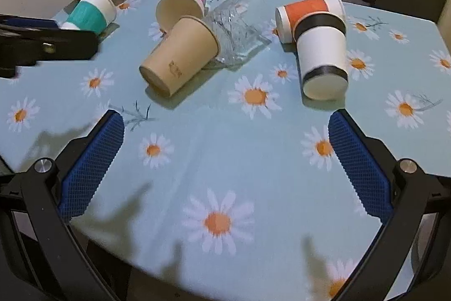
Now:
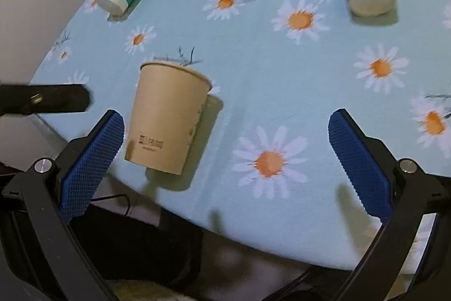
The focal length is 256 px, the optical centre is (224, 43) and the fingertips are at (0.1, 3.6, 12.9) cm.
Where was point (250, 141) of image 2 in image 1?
[200, 201]
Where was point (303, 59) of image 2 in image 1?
[254, 133]
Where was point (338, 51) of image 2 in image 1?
[288, 130]
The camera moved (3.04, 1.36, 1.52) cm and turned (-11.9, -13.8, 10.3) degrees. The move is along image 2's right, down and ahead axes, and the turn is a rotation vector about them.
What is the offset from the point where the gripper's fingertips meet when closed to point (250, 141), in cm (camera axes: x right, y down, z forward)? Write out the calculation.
Match in image 1: (200, 201)
Lens distortion: noticeable, but triangulation still works here
With the camera's turn undone = (200, 201) rotated by (11.9, 13.8, -10.3) degrees = (283, 133)
Shift in x = 283 - 250 = 33 px
Pixels from centre = 283 - 224 = 59 px
Depth = (focal length * move right - pixels from centre * move ahead) / shift = (256 * 3.04 - 59 * 1.52) / 33 = (778.24 - 89.68) / 33 = 688.56 / 33 = 20.9 cm
Right of the camera: about 2.3 cm
Down from the camera: about 8.4 cm
Offset = (right, down, depth) - fingertips = (2.3, 8.4, 20.9) - (0.1, 3.6, 12.9) = (2.2, 4.8, 8.0) cm
Between the fingers? no
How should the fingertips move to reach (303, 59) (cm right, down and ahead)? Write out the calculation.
Match in image 1: (254, 133)
Lens distortion: small
With the camera's turn undone = (254, 133) rotated by (11.9, 13.8, -10.3) degrees = (328, 68)
Shift in x = 328 - 303 = 25 px
Pixels from centre = 328 - 224 = 104 px
Depth = (focal length * move right - pixels from centre * move ahead) / shift = (256 * 3.04 - 104 * 1.52) / 25 = (778.24 - 158.08) / 25 = 620.16 / 25 = 24.8 cm
Right of the camera: about 8.0 cm
Down from the camera: about 1.7 cm
Offset = (right, down, depth) - fingertips = (8.0, 1.7, 24.8) - (0.1, 3.6, 12.9) = (7.9, -1.9, 11.9) cm
Between the fingers? no
